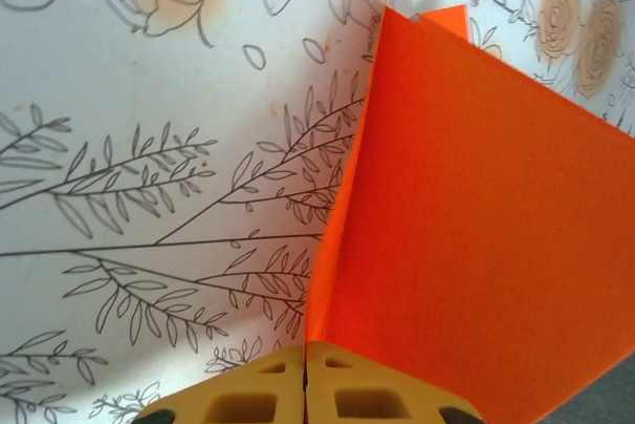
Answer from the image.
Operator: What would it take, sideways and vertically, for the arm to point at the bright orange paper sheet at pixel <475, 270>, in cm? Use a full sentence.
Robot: The gripper is lined up with the bright orange paper sheet at pixel <475, 270> once it moves 4.1 centimeters right and 1.6 centimeters up.
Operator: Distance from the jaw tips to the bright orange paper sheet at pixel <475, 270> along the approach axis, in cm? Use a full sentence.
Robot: Counting only the direction the gripper points, the bright orange paper sheet at pixel <475, 270> is ahead of the jaw tips by 1.4 centimeters.
